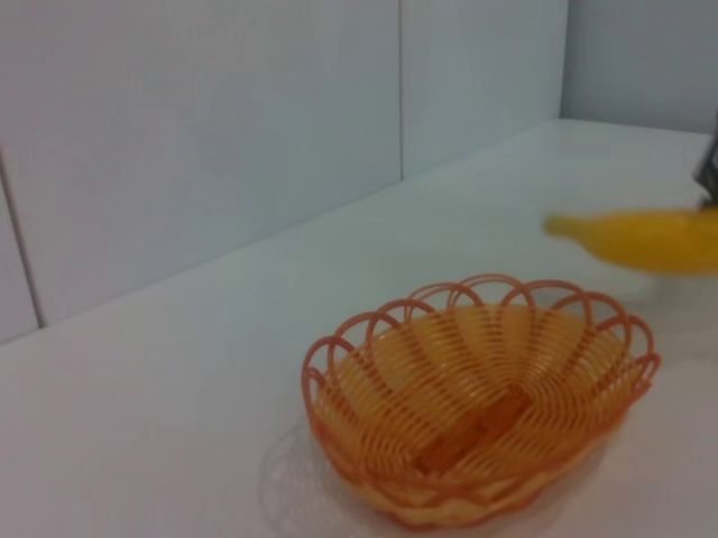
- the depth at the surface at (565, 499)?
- The surface at (565, 499) sits about 11.3in away.
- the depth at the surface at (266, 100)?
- The surface at (266, 100) sits about 21.1in away.
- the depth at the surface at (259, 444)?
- The surface at (259, 444) sits about 13.0in away.
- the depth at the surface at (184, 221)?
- The surface at (184, 221) sits about 20.0in away.
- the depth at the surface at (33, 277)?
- The surface at (33, 277) sits about 17.1in away.
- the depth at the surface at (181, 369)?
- The surface at (181, 369) sits about 15.5in away.
